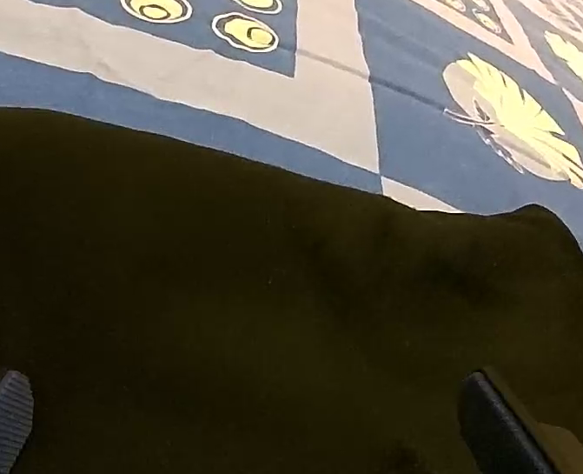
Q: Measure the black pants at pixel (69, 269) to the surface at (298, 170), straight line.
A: 10.1 centimetres.
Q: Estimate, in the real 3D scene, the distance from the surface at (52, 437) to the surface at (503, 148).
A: 27.3 centimetres.
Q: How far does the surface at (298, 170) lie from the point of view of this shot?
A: 19.5 centimetres.
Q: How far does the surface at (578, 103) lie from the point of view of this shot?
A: 43.5 centimetres.
